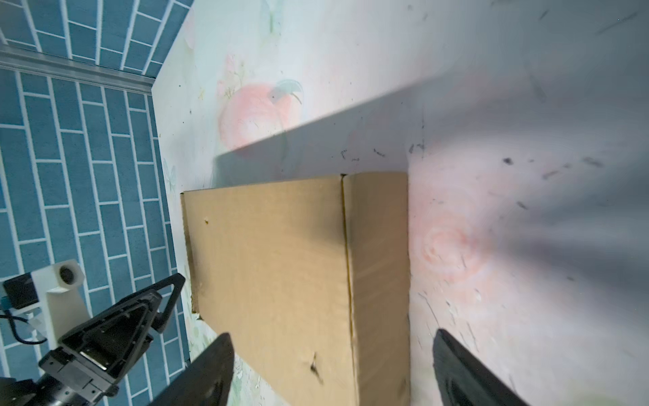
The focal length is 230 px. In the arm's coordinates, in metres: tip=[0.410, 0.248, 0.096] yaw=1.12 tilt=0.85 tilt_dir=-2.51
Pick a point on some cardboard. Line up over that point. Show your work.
Cardboard: at (298, 248)
Where the gripper would land: (379, 308)
Error right in the picture ≈ -0.045 m
Error up in the picture ≈ 0.025 m
Picture right, in the arm's axes = (cos(yaw), sin(yaw)) = (cos(1.12), sin(1.12)) = (0.436, 0.900)
Picture up, in the arm's axes = (-sin(yaw), cos(yaw)) = (-0.900, 0.436)
Move = error right × picture right + error up × picture up = -0.045 × (0.436, 0.900) + 0.025 × (-0.900, 0.436) = (-0.042, -0.030) m
Target = tip + move = (0.410, 0.248) + (-0.042, -0.030) = (0.368, 0.218) m
Distance to move = √((-0.042)² + (-0.030)²) = 0.052 m
Lined up before moving (within 0.02 m)? 0.052 ≥ 0.02, so no
